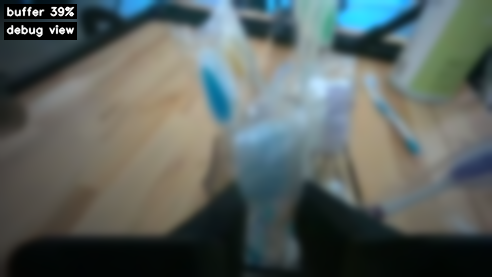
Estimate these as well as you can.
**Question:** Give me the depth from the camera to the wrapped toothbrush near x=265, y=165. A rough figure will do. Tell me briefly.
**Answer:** Approximately 3 inches.

